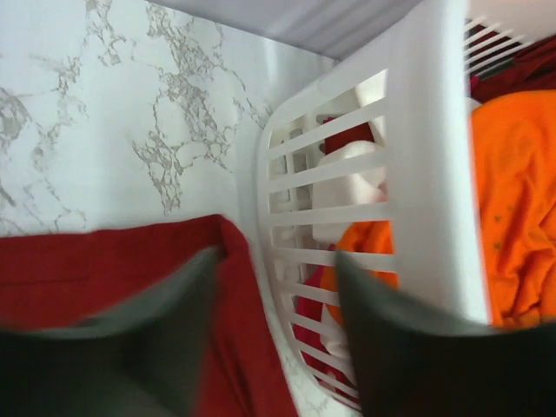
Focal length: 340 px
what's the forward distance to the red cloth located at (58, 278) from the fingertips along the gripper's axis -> Approximately 0.6 cm.
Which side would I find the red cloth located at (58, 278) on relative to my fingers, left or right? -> Left.
